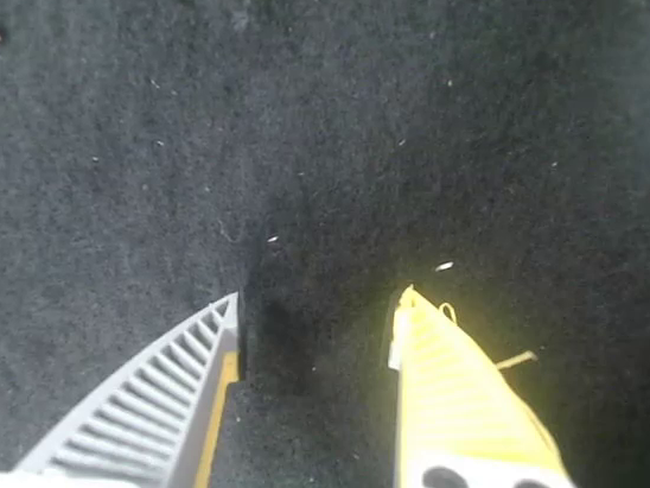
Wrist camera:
(1) So how far away from us is the surface at (469, 357) in this picture in centimetres? Digits only.
Solution: 9.7
(2) Let me check the distance from the surface at (413, 397) to the surface at (469, 357). In centimetres, please. Digits only.
Solution: 1.3
(3) Which one's nearer, the surface at (349, 268) or the surface at (65, 431)?
Solution: surface at (65, 431)
(4) how far away is the surface at (413, 397) from the camera in this shot
In centimetres, please. Digits only.
Solution: 9.1
